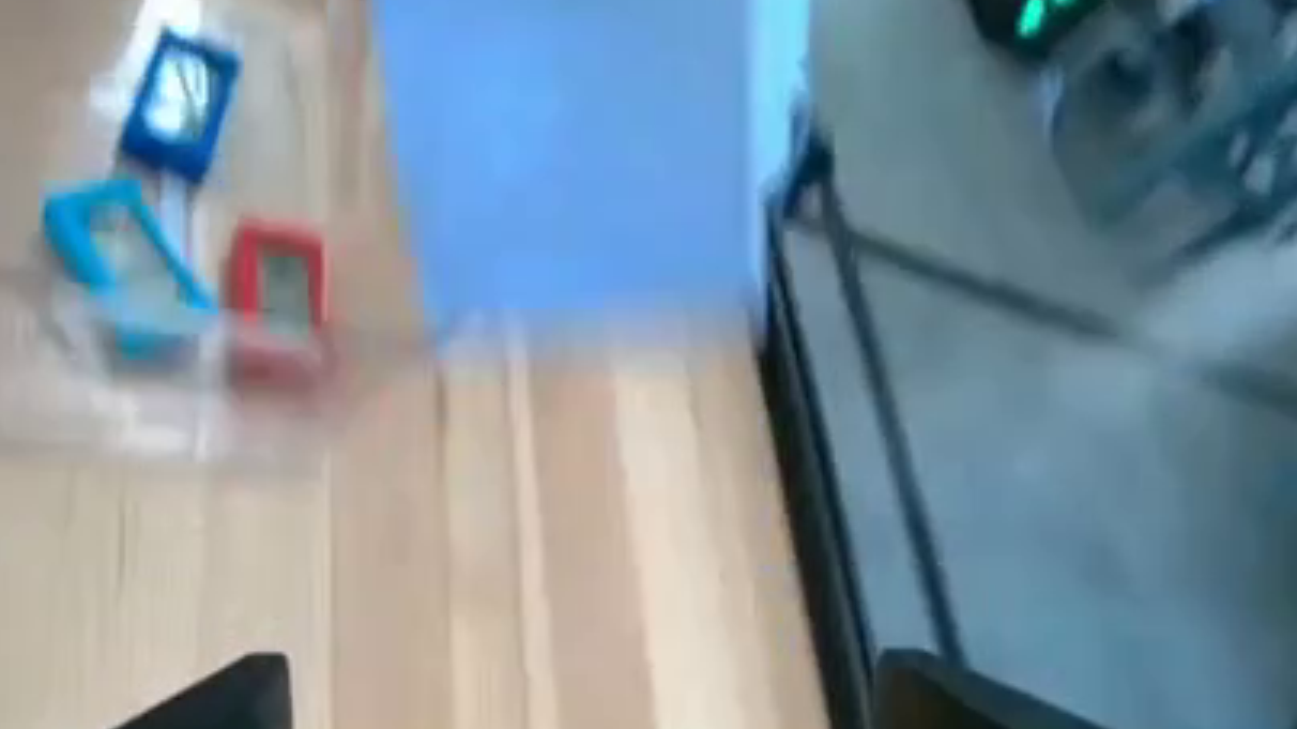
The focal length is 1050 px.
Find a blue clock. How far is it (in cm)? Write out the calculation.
Position in the image: (191, 75)
Opposite edges: (140, 91), (222, 120)
Size in pixels = √((222 − 140)² + (120 − 91)²) = 87 px
Real size ≈ 3.2 cm
Distance from the camera = focal length × real size / size in pixels = 1050 × 3.2 / 87 = 38.6 cm
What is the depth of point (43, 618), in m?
0.328
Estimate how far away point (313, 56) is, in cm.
48.5
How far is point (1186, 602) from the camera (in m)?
2.388
